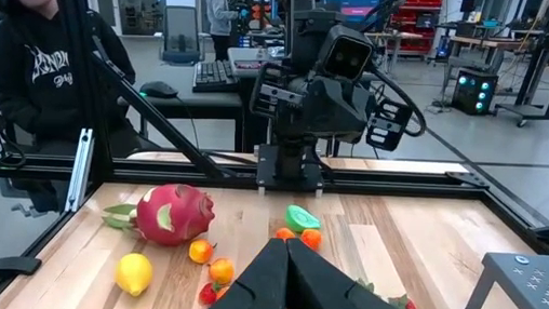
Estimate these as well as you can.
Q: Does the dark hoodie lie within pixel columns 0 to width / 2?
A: yes
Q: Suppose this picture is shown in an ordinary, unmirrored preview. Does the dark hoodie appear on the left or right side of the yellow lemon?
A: left
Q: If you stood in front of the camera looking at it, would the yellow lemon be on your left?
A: no
